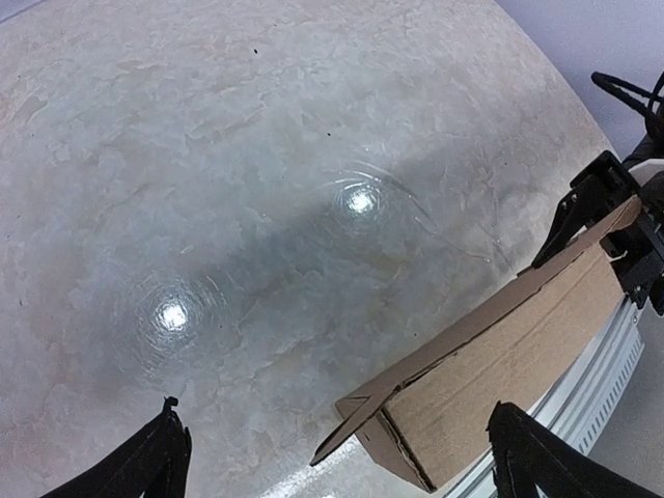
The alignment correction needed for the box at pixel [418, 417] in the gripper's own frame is 4 centimeters right and 4 centimeters down.
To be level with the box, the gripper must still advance 3 centimeters.
